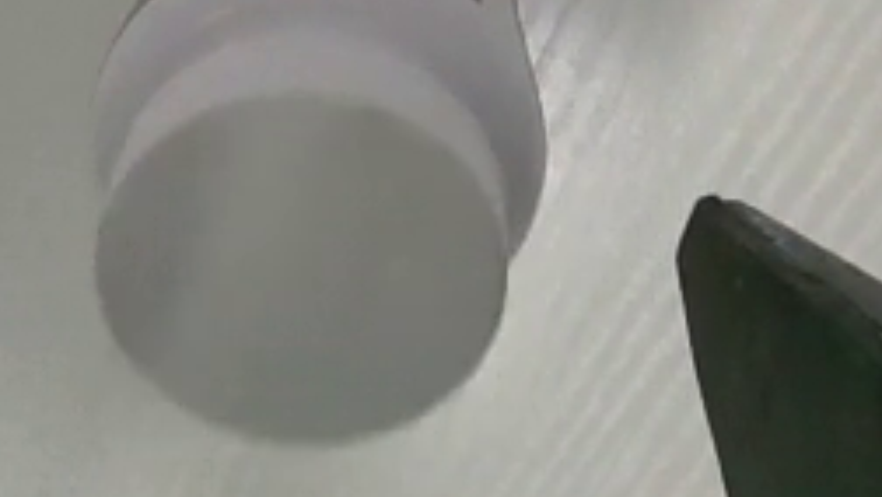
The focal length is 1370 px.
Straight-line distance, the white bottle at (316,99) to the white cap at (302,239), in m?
about 0.013 metres
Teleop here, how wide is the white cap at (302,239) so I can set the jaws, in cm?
about 3.7 centimetres
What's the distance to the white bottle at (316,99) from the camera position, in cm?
about 12.1 centimetres
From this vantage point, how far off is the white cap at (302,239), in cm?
about 12.5 centimetres
